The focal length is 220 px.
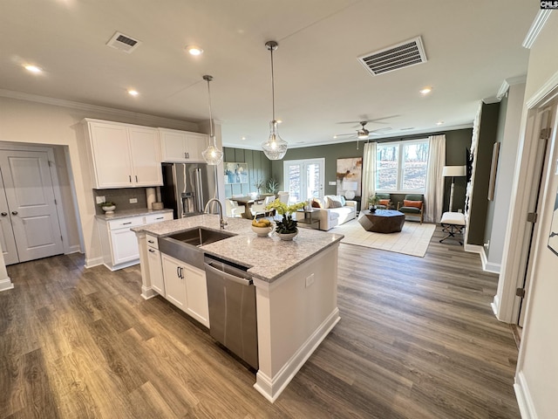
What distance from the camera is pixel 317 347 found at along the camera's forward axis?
2035 mm

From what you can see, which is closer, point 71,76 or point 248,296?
point 248,296

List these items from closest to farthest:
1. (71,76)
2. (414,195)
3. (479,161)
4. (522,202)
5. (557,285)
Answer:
(557,285), (522,202), (71,76), (479,161), (414,195)

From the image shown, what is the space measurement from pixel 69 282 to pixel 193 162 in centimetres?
282

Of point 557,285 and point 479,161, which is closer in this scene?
point 557,285

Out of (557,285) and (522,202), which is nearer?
(557,285)

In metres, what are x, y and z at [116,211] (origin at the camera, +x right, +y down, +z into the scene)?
(-3.01, 0.04, 4.12)

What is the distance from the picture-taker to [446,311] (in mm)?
2521

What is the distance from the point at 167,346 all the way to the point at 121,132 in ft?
11.5

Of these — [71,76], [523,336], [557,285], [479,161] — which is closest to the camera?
[557,285]

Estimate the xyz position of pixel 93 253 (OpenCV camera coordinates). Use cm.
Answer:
(-325, 77, 390)

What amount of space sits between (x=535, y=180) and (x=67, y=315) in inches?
196

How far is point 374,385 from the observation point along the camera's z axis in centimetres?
167

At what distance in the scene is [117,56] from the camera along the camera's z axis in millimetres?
2209

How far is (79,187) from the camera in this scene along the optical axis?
3.72m

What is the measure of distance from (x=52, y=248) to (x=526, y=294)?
7250 millimetres

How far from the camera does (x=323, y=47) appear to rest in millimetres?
2123

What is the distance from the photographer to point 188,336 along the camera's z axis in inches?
86.8

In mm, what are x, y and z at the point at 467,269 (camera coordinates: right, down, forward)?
(2994, 947, 3531)

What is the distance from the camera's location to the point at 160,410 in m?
1.51

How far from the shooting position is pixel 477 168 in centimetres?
394

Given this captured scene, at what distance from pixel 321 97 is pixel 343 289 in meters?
2.91

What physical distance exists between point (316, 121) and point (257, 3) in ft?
12.4
